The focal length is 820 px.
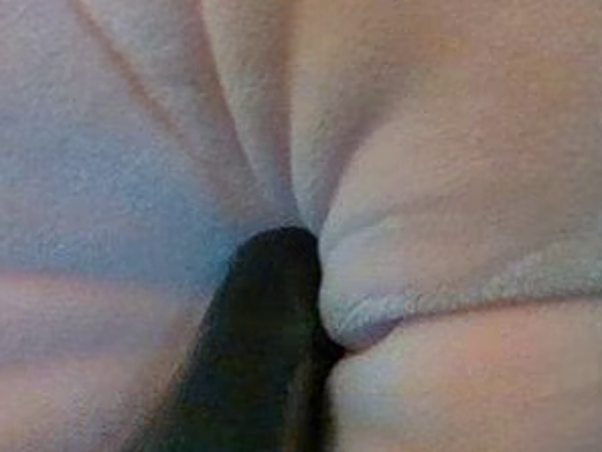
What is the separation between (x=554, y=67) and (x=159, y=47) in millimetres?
35

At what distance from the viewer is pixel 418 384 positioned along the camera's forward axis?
70 mm

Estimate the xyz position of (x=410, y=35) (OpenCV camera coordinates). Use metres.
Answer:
(0.009, -0.015, 0.066)

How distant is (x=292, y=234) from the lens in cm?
8.4

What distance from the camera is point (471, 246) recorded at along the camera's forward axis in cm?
7.0

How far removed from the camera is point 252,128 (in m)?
0.077

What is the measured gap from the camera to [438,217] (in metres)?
0.070

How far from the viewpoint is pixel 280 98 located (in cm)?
7.4

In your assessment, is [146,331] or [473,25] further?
[146,331]

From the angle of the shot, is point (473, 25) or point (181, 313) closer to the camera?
point (473, 25)

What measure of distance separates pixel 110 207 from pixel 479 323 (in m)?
0.039

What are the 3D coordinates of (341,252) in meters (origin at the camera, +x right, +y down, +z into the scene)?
(0.004, 0.003, 0.076)

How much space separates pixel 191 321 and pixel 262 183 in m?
0.017

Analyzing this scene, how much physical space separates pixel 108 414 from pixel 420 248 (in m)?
0.037

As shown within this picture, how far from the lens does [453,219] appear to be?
0.069m

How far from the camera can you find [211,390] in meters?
0.068

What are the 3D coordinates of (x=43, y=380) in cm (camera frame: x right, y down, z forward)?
(-2.5, 1.6, 8.6)

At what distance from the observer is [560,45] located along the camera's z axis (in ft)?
0.210

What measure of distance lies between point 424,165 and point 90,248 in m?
0.037
